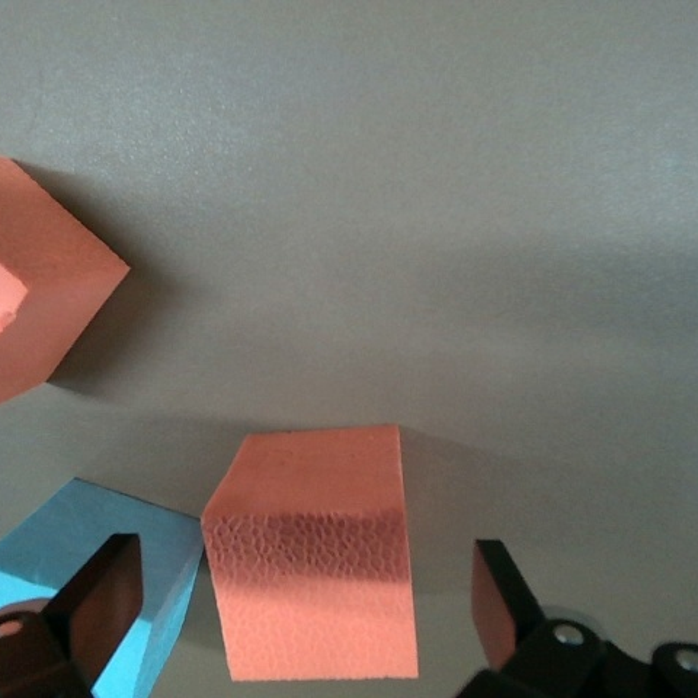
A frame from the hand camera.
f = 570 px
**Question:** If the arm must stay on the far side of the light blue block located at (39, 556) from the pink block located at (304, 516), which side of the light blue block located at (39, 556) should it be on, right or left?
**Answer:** left

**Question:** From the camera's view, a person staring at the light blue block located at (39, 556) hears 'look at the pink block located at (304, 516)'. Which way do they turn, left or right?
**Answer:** right

